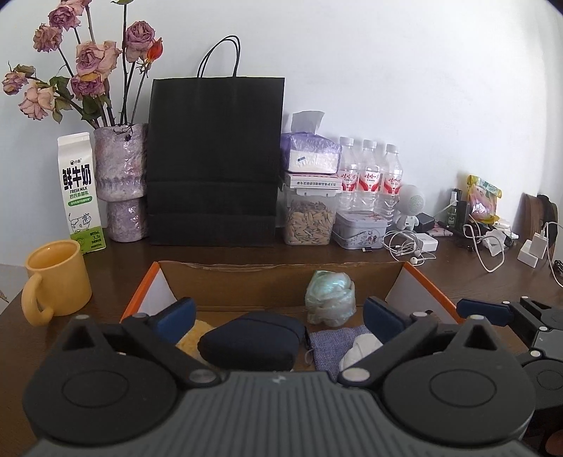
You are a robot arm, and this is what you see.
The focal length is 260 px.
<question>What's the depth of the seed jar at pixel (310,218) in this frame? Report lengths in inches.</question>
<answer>20.4 in.</answer>
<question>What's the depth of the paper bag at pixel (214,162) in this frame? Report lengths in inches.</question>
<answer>18.1 in.</answer>
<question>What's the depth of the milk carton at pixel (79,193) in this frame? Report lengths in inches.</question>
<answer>15.1 in.</answer>
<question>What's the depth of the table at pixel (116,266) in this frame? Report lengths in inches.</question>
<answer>15.7 in.</answer>
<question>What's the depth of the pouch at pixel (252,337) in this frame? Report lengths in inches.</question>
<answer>7.2 in.</answer>
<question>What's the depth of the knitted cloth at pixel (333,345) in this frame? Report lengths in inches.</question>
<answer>10.5 in.</answer>
